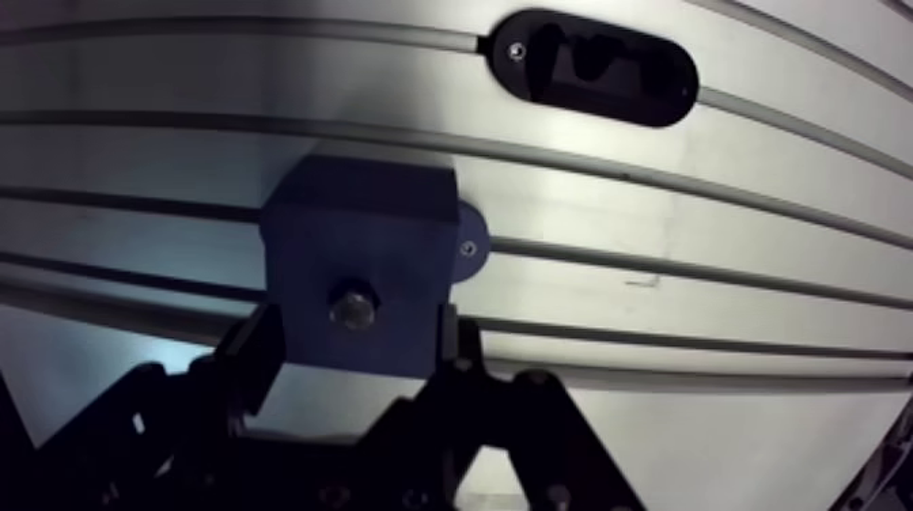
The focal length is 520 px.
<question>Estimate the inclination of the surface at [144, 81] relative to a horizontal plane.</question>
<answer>roughly 0 deg</answer>
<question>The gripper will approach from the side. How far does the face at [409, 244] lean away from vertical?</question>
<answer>roughly 89 deg</answer>
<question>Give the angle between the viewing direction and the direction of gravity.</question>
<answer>roughly 26 deg</answer>
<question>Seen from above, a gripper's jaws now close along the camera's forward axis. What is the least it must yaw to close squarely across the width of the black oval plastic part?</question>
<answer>roughly 9 deg</answer>
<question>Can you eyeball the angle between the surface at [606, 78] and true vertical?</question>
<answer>roughly 86 deg</answer>
